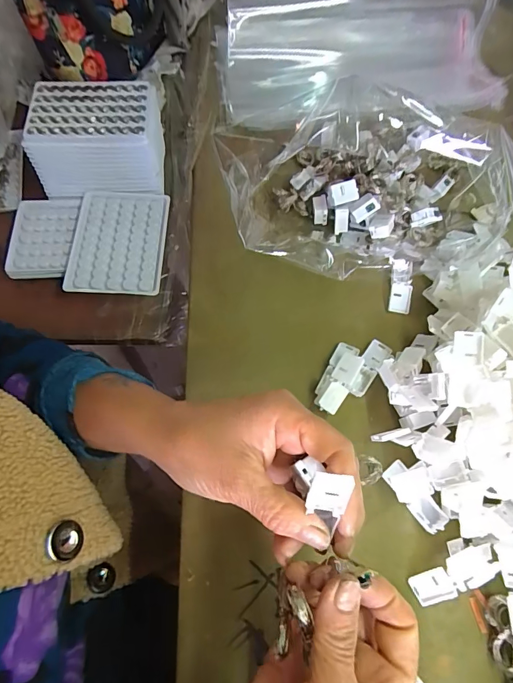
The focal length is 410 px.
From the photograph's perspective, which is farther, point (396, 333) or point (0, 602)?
point (396, 333)

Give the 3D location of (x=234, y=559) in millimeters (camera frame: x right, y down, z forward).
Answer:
(-16, 161, 302)

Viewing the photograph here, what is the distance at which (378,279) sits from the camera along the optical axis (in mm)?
387

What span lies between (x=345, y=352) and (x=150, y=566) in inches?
10.81

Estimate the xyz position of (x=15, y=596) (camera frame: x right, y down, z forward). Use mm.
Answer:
(-148, 157, 252)

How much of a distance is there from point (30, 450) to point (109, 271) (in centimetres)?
21.7

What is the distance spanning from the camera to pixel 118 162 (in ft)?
1.397

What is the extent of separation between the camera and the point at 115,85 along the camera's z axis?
432 mm

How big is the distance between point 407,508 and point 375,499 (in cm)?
2.5

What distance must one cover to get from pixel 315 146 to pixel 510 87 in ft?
0.841

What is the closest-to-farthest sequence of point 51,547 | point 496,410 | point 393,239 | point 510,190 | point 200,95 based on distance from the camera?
point 51,547 → point 496,410 → point 510,190 → point 393,239 → point 200,95

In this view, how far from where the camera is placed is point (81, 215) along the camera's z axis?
0.447 meters

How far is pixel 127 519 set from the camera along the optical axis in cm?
40.2

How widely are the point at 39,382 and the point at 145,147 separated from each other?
26.1cm

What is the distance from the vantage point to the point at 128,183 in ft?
1.460

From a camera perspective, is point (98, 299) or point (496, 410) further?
point (98, 299)

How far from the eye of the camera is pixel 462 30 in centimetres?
53.7

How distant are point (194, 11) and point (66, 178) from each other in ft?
1.048

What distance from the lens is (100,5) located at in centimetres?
45.8

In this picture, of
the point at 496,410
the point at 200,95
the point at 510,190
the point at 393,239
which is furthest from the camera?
the point at 200,95

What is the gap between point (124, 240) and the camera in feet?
1.428

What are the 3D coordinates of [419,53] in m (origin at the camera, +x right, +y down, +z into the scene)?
(0.212, -0.376, 0.530)

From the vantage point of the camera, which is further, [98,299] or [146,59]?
[146,59]
